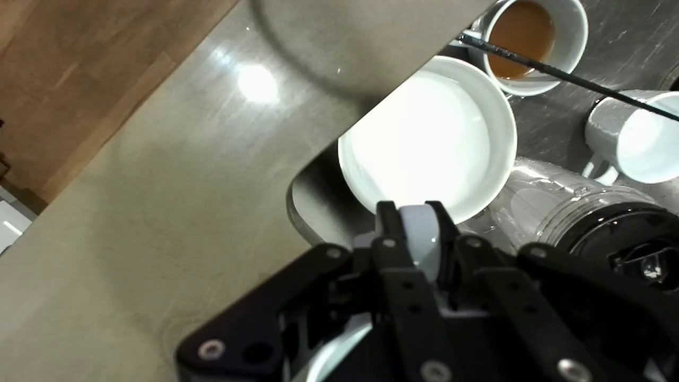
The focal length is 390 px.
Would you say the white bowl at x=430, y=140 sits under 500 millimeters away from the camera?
yes
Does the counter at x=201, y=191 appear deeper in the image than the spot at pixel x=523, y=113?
no
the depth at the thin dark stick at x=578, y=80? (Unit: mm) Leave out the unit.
338
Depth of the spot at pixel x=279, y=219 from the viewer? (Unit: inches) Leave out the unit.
10.3
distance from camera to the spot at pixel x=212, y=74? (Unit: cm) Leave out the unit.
22.5
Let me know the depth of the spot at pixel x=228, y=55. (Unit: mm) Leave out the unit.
221
